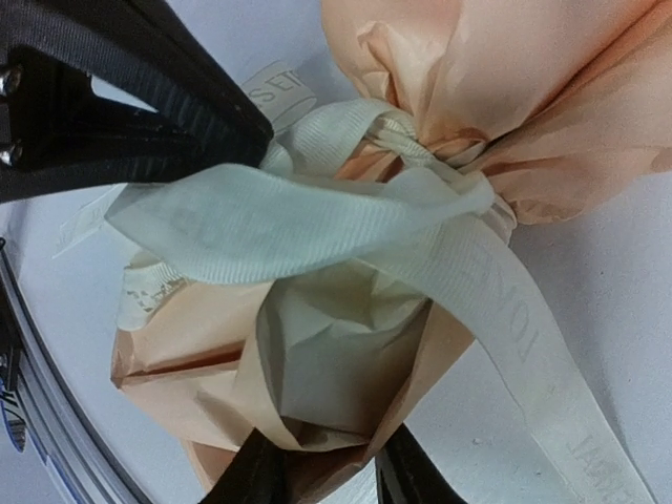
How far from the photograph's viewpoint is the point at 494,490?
10.5 centimetres

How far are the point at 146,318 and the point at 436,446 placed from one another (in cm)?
11.0

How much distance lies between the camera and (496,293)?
7.0cm

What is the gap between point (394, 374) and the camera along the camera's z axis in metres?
0.075

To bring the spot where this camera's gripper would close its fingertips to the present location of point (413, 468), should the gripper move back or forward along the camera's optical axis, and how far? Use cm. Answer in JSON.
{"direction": "back", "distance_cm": 2.7}

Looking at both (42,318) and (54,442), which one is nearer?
(54,442)

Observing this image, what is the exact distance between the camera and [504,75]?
62 millimetres

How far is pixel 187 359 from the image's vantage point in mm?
91

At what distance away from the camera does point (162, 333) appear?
9.5cm

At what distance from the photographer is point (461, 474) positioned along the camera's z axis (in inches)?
4.38

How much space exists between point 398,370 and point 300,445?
27mm

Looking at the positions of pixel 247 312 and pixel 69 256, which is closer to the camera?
pixel 247 312

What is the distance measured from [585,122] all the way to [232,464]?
11.0 centimetres

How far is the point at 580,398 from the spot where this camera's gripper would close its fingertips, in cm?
8.3

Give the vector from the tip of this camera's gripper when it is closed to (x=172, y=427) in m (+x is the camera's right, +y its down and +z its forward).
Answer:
(-0.050, 0.003, 0.002)

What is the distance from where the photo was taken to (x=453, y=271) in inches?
2.66

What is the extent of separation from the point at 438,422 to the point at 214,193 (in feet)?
0.359

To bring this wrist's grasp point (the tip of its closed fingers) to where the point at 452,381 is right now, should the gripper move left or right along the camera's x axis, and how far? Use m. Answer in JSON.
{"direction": "right", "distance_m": 0.042}

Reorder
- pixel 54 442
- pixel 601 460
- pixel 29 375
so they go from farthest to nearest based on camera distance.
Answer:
pixel 29 375 → pixel 54 442 → pixel 601 460

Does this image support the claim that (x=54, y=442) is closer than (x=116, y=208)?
No

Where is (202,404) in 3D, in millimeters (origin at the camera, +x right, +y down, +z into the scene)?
(-34, 40, 87)

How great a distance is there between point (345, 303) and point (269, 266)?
0.067 feet

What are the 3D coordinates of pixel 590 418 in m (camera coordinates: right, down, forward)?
(0.091, 0.058, 0.094)

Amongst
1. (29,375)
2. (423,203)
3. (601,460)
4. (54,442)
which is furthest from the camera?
(29,375)

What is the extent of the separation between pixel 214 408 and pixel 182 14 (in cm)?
28.2

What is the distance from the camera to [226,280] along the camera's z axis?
63 millimetres

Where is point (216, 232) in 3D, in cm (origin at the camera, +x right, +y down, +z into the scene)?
(-2.0, -0.4, 6.4)
